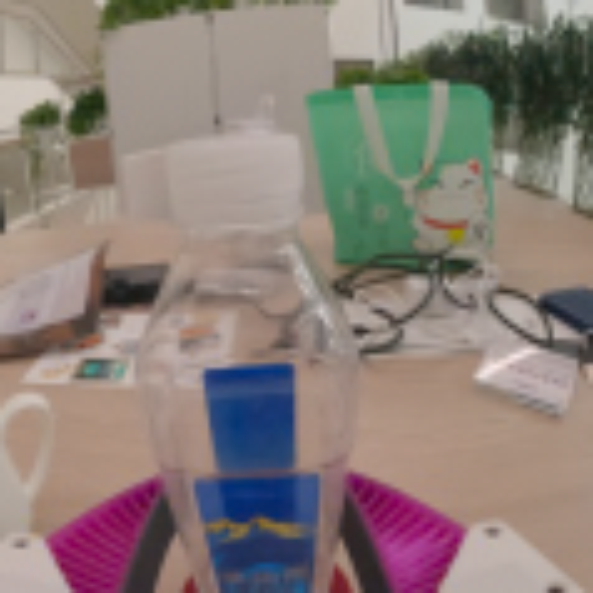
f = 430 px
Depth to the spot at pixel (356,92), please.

It's roughly 21.0 inches from the lens.

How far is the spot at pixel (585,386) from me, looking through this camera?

Approximately 13.3 inches.

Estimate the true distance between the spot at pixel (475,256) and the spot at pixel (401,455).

Looks like 15.2 inches.

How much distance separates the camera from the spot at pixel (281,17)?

I'd say 97.7 inches.

